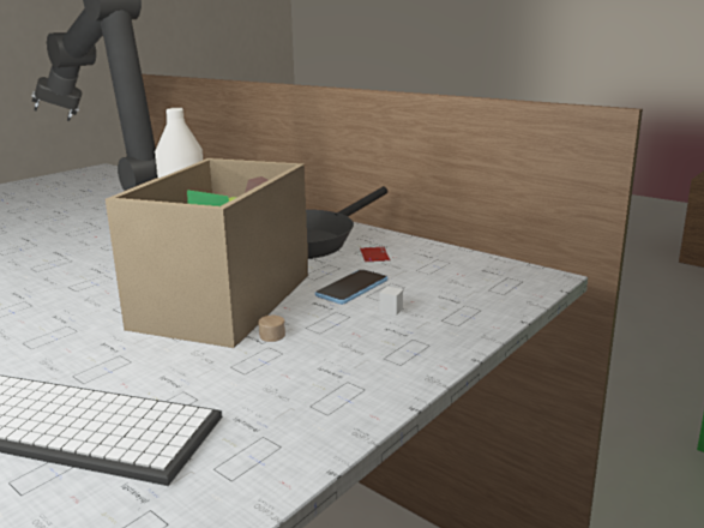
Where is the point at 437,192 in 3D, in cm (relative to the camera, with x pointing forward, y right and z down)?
(157.0, 20.7, -17.4)

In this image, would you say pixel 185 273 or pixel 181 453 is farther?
pixel 185 273

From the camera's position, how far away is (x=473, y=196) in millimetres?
1509

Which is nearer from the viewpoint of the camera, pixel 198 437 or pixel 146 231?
pixel 198 437

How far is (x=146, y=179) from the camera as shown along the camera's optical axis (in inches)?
54.37

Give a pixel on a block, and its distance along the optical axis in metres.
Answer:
[391, 300], 1.075 metres

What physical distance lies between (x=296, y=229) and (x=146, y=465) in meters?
0.551

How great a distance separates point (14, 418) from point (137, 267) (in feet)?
0.916

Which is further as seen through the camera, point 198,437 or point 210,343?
point 210,343

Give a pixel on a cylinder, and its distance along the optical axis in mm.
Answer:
(271, 328), 992 mm

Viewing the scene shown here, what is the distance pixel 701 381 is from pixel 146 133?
233.0 cm

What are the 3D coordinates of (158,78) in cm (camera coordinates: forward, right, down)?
(215.8, -65.4, -62.8)

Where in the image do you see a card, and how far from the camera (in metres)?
(374, 255), 1.349 metres

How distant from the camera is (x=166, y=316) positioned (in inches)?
39.57

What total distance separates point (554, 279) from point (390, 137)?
0.594m

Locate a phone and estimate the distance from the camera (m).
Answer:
(350, 286), 1.180 m

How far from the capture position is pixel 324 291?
3.809ft

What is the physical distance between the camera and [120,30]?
1314 mm

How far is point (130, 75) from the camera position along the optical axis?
133.9 centimetres

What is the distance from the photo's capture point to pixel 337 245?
4.436 ft

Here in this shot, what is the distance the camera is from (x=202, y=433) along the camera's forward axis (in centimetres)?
76.7
